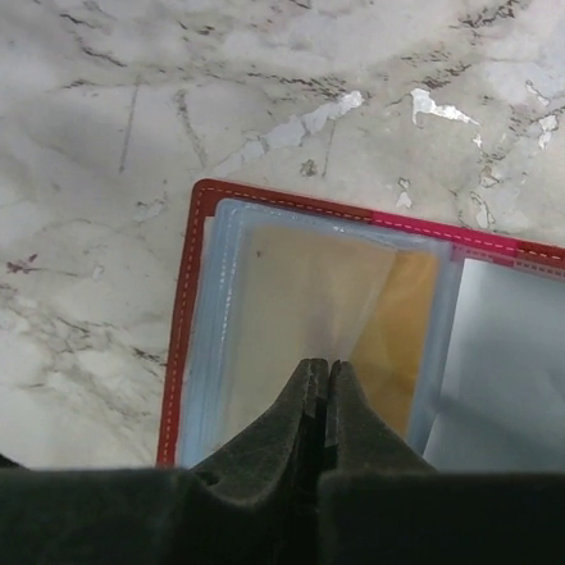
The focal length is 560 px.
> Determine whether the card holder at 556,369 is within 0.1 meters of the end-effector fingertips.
Yes
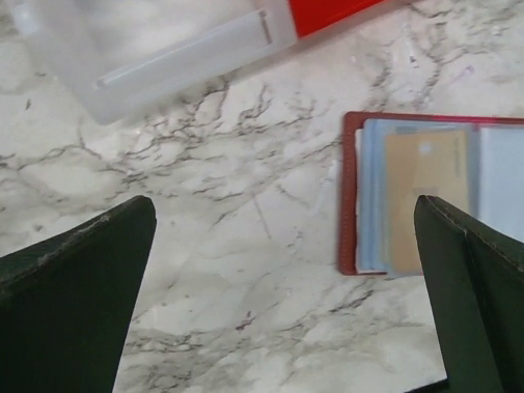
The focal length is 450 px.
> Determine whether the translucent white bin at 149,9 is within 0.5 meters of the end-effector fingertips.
Yes
